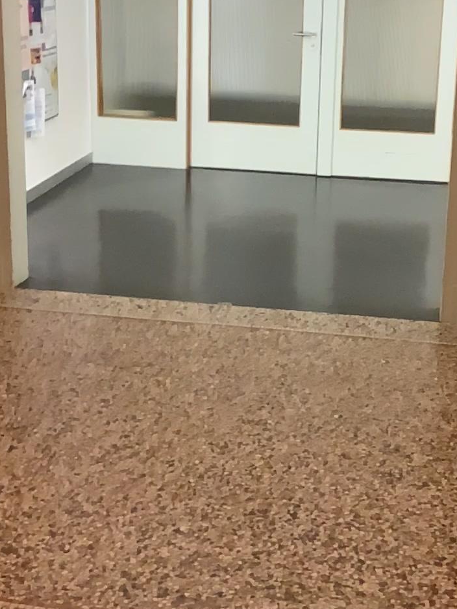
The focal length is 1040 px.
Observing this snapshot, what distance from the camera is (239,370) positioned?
3912 millimetres

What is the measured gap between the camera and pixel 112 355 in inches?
159

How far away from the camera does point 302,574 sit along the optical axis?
2.67 m

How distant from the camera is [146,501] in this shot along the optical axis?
9.87 ft

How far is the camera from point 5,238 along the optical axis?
15.6ft

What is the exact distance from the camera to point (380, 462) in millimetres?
3225

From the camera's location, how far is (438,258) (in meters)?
4.49

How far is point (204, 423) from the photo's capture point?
3.48 metres

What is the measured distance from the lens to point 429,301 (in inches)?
181
